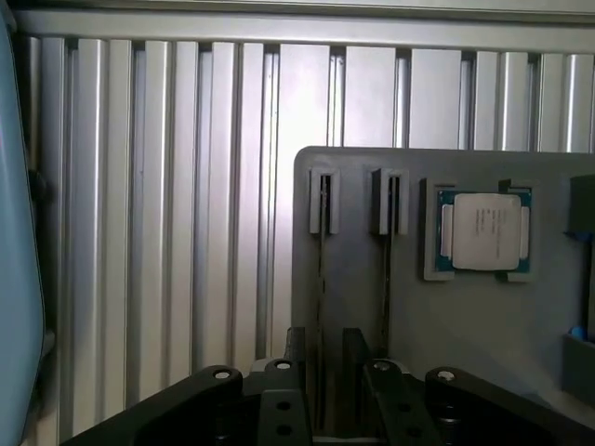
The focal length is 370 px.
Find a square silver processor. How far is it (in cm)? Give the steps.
Position in the image: (486, 218)
Endpoints: (488, 193), (488, 269)
Size in pixels = 269 - 193 = 76 px
True size: about 4.2 cm
Distance from the camera = focal length * true size / size in pixels = 370 * 4.2 / 76 = 20.4 cm
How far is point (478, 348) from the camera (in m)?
0.215
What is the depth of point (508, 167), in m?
0.214
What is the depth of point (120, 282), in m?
0.222
